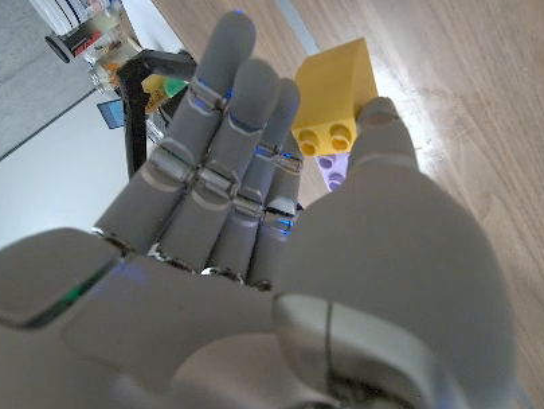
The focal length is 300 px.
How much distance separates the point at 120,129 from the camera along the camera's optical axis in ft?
6.940

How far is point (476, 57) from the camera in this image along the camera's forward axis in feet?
0.665

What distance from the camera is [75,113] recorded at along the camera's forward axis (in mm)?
1971

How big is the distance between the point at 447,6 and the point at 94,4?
2.621ft

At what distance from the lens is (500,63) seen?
19.5 centimetres

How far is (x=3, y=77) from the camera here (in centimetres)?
116.7

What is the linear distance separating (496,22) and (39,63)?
5.349 ft

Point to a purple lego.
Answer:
(331,170)

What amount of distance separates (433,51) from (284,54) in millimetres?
166

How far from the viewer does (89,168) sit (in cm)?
204.4

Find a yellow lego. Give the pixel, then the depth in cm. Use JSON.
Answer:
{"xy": [336, 94], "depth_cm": 13.0}

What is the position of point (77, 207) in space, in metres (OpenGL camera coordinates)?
(-1.314, -0.022, -2.021)

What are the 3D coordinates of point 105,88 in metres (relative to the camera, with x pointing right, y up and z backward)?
(-0.700, 0.451, -1.261)

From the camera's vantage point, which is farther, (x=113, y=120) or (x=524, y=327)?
(x=113, y=120)

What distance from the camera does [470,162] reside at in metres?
0.259

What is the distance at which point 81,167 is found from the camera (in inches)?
79.53

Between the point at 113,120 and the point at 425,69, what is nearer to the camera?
the point at 425,69

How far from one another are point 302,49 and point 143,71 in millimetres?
525

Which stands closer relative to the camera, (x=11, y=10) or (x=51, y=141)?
(x=11, y=10)
